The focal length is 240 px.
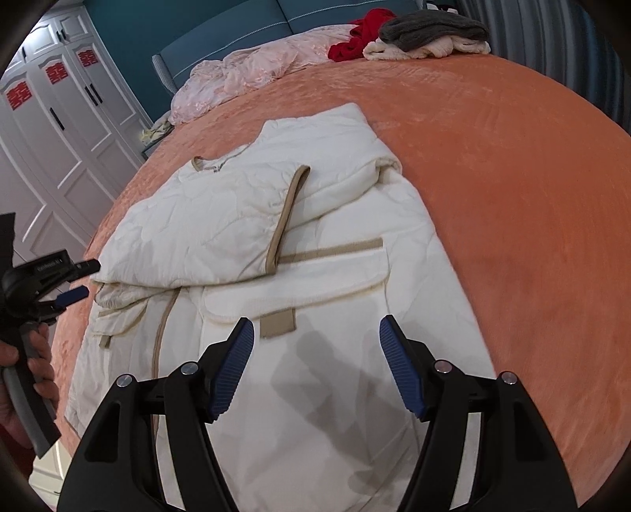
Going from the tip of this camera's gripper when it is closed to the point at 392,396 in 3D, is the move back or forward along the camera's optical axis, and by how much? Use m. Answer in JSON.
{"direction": "back", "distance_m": 0.023}

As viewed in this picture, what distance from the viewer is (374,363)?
0.120 meters

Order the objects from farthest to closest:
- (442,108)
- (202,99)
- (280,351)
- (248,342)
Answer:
(202,99)
(442,108)
(280,351)
(248,342)

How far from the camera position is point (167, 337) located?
18.7cm

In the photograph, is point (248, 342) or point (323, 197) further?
point (323, 197)

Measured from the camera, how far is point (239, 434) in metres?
0.115

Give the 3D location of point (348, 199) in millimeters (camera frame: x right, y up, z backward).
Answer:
(29, 49, -208)

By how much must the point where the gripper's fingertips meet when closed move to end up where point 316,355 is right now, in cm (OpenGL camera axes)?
(-0.1, -2.2, -0.5)

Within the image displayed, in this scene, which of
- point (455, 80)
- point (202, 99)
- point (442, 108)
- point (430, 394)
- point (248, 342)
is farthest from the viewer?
point (202, 99)

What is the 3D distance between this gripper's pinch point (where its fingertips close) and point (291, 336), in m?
0.029

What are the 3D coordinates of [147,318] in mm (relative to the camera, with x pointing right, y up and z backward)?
(-187, -71, -215)

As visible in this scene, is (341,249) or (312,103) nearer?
(341,249)

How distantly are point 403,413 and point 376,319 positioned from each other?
0.058 m

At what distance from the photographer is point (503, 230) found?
0.544 feet

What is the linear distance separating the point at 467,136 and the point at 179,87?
1.858 m

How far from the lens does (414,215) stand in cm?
17.8

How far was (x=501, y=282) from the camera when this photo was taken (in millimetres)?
144

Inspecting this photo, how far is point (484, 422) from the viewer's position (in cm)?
5.0

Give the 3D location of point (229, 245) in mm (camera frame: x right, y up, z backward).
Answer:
(-74, 8, -199)

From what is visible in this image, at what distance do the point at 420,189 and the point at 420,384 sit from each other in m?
0.207

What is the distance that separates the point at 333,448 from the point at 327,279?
0.109m

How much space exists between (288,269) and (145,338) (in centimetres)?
17.5

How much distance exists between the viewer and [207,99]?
101.3 centimetres

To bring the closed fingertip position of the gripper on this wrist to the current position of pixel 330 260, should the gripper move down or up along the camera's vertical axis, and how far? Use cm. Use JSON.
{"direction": "up", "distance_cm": 3.3}

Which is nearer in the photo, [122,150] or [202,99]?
[202,99]

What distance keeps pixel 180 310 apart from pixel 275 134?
0.306 metres

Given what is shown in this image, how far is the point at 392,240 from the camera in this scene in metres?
0.169
